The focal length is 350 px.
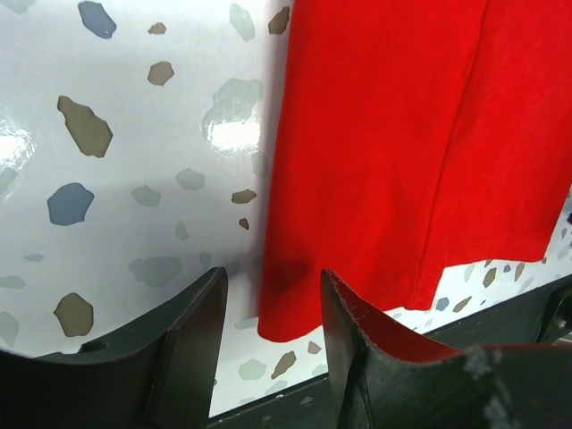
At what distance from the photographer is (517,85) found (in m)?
0.181

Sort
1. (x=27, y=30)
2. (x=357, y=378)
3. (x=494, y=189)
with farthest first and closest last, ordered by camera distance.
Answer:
(x=494, y=189)
(x=27, y=30)
(x=357, y=378)

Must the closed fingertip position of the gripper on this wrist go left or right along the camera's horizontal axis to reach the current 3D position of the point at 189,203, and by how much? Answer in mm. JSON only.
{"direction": "left", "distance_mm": 30}

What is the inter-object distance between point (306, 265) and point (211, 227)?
0.153ft

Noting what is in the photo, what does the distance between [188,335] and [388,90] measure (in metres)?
0.119

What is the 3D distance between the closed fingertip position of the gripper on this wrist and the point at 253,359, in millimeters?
64

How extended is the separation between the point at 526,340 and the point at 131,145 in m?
0.414

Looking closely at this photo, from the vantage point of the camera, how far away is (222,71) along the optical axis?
11.6cm

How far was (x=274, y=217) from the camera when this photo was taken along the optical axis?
0.476 ft

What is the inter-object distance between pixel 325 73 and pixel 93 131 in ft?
0.265

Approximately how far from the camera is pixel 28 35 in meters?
0.091

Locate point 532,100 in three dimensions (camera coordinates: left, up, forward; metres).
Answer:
(-0.134, 0.065, 0.191)

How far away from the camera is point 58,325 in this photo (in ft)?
0.420

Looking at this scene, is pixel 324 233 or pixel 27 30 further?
pixel 324 233

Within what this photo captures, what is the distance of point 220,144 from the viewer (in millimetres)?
127

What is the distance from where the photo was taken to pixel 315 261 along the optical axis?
0.160m

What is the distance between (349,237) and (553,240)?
235 millimetres

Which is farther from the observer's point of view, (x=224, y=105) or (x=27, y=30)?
(x=224, y=105)

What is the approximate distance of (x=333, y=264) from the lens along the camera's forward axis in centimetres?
16.6

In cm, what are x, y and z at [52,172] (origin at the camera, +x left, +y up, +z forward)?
(7.4, 1.4, 10.6)

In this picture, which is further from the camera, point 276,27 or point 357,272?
point 357,272

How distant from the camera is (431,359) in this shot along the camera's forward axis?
0.063 meters

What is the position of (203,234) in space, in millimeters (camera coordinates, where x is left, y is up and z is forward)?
(35, -7, 139)

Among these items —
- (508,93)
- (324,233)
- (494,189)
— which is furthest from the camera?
(494,189)

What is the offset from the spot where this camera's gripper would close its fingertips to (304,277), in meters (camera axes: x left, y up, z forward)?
(-0.014, -0.003, 0.012)

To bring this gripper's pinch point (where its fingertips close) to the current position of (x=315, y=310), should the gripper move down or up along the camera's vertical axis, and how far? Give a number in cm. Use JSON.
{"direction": "down", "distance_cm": 2.1}

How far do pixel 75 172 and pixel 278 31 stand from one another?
0.267 feet
